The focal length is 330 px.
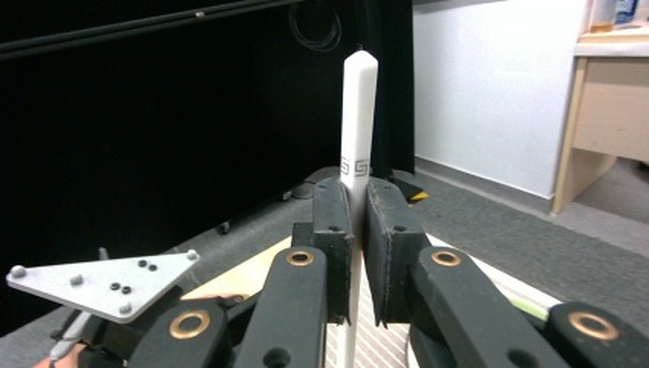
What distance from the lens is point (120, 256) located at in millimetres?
1377

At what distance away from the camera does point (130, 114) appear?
120.4cm

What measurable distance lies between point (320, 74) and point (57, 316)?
158.1cm

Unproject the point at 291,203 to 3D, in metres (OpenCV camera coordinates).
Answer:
(-0.178, 0.104, 1.888)

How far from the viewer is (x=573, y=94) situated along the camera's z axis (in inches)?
47.62

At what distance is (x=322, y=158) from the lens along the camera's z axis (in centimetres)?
184.6

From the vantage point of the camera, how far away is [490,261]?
4.218 ft

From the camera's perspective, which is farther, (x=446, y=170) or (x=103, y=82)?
(x=446, y=170)

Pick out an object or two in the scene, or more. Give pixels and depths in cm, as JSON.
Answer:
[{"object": "chopstick", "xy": [360, 115], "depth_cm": 8.8}]

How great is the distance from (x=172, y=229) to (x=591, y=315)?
1.60 metres

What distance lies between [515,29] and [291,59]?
0.92 meters

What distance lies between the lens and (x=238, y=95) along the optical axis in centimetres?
142.2

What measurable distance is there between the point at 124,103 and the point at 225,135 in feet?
1.32

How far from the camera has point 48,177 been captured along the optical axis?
3.684 feet

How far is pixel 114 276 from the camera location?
18.8cm

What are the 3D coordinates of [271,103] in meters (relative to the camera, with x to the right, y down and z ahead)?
(-0.237, -0.375, 1.532)

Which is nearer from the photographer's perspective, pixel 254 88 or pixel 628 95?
pixel 628 95

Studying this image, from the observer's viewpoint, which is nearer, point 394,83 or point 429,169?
point 394,83
